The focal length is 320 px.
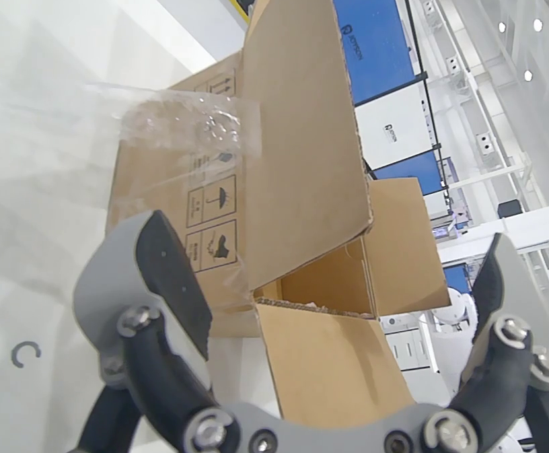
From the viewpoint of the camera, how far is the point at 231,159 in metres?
0.258

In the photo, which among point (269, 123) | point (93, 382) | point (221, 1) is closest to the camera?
point (269, 123)

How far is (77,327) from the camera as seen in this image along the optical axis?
284 mm

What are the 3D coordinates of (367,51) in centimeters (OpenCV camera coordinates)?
(80.6, -155.7, 270.6)

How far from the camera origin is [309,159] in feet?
0.618

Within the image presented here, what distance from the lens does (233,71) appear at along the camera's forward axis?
0.985 feet

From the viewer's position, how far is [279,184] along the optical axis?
0.683 ft

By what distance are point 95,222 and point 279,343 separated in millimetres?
218

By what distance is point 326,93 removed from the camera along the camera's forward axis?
184 mm

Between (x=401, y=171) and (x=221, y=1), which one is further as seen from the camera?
(x=401, y=171)

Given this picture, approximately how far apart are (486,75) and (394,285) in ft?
24.677

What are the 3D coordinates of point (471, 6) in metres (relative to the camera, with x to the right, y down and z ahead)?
(4.071, -4.668, 5.930)

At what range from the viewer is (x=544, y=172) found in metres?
5.055

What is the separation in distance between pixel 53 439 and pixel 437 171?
4.434 m

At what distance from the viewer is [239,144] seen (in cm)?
24.8

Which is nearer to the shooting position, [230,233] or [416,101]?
[230,233]

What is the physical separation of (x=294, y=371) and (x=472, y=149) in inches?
269.03
